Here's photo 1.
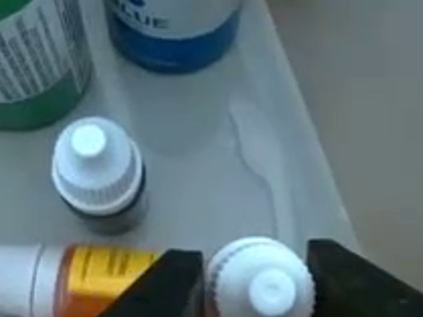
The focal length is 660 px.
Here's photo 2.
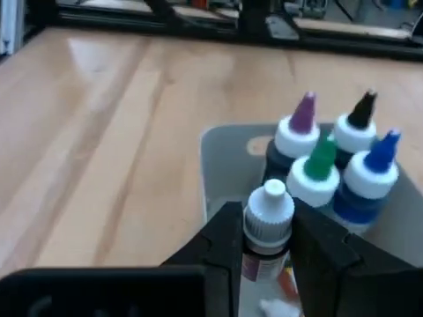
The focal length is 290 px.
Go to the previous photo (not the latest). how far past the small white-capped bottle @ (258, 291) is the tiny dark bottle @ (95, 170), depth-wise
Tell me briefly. The gap is 1.0 in.
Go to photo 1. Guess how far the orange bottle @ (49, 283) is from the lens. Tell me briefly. I'd say 5.4 in.
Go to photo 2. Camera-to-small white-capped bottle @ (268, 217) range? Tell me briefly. Estimated at 3.4 in.
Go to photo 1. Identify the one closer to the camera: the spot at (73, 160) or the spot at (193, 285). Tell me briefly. The spot at (193, 285), by the look of it.
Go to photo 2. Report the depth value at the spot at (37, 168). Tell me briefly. Somewhere near 11.1 in.
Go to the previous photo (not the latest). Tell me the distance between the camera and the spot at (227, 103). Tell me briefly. I'd say 6.7 in.
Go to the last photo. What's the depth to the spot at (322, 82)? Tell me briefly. About 17.0 in from the camera.
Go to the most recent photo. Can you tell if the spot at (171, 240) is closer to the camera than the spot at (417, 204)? No.
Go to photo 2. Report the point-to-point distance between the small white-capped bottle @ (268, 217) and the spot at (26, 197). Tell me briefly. Roughly 9.7 in.
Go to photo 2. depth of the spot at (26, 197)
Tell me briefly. Around 10.2 in.
